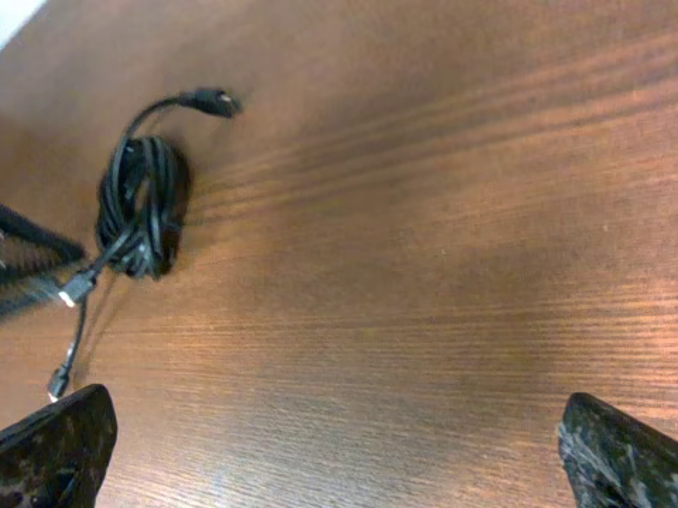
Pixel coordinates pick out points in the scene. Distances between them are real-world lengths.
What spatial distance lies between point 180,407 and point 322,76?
0.22m

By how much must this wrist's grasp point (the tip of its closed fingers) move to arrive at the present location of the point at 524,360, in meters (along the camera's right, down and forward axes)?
(0.070, 0.006, 0.076)

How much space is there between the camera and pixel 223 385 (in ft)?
0.88

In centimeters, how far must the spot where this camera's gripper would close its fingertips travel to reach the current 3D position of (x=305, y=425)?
14.3

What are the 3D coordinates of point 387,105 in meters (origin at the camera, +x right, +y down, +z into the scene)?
(0.025, -0.077, 0.235)

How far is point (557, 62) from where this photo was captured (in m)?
0.19

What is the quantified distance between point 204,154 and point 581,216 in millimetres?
252

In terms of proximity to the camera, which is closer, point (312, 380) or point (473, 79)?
point (473, 79)

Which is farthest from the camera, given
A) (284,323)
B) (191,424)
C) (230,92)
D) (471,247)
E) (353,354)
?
(230,92)

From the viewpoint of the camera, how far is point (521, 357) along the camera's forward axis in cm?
17.2

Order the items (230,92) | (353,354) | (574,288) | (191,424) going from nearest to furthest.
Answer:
(574,288), (353,354), (191,424), (230,92)

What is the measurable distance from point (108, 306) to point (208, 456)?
16.9 cm

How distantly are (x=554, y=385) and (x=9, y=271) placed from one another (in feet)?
1.02

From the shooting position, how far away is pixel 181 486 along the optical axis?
0.899 feet

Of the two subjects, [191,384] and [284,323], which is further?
[191,384]

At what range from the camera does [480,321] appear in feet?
0.60

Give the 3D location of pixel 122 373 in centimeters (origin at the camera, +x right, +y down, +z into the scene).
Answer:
(-16.0, 8.8, 33.7)

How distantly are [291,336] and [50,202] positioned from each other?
15.36 inches

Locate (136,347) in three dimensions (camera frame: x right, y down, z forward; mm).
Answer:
(-147, 68, 333)

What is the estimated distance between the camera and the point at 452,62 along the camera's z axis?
0.22 m

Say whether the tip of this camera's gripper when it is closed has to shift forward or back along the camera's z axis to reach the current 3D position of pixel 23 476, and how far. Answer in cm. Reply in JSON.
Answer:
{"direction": "back", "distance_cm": 2.8}

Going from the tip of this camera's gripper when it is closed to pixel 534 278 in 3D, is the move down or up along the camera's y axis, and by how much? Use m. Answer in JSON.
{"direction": "up", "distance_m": 0.025}

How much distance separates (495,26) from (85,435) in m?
0.22

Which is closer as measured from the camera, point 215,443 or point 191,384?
point 215,443

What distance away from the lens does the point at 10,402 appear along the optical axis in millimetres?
451

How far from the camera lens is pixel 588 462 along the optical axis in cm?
8.6

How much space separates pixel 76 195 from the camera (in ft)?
1.48
